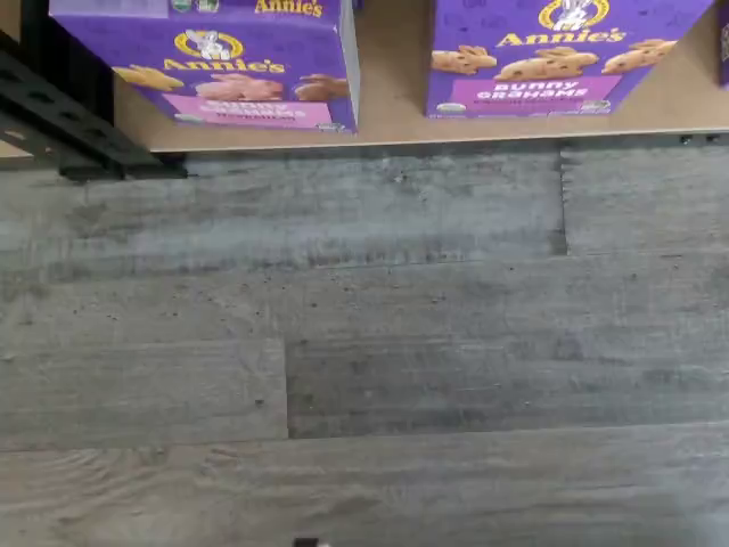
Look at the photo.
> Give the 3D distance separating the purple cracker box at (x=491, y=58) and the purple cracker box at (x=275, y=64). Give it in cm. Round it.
13
